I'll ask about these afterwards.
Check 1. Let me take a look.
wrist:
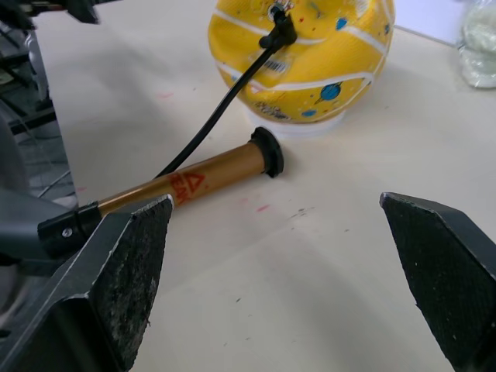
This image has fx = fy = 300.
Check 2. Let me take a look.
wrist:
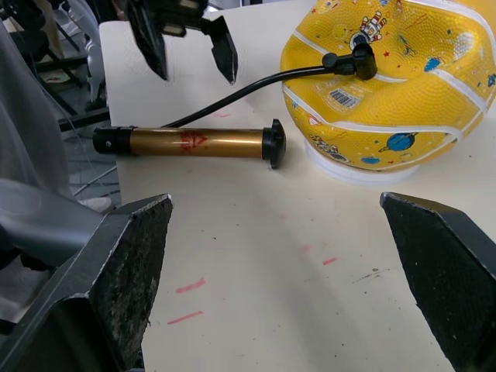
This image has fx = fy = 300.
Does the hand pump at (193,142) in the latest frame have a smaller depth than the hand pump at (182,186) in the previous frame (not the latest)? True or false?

False

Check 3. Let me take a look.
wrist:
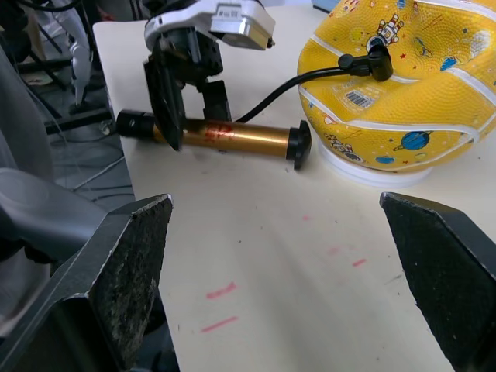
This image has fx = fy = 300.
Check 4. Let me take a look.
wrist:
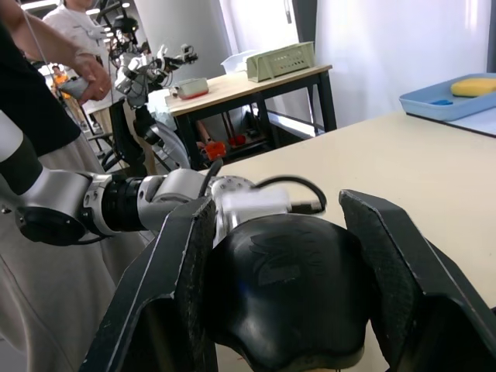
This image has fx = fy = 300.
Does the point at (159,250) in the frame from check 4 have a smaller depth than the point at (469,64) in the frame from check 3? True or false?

True

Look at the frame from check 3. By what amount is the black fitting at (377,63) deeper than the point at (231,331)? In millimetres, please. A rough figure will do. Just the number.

59

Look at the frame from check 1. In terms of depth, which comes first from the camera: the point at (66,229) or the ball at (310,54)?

point at (66,229)

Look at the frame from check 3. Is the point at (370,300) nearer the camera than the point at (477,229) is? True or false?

False

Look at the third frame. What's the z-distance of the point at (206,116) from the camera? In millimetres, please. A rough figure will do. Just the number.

325

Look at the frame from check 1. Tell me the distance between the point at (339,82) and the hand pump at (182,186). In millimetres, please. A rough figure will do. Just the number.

152

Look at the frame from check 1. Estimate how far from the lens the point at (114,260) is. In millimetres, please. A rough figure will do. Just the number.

64

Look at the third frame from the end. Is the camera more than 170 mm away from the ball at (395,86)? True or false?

True

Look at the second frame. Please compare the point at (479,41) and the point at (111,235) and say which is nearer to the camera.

point at (111,235)

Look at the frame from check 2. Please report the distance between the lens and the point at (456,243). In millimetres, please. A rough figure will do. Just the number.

67

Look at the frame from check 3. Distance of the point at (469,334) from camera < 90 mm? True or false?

True

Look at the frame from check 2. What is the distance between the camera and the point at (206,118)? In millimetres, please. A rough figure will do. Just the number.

375

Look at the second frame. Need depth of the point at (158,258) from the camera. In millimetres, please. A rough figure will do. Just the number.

88

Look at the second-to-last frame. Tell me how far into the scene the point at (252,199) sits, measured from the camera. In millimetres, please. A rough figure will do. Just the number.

274

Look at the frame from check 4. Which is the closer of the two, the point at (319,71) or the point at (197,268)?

point at (197,268)

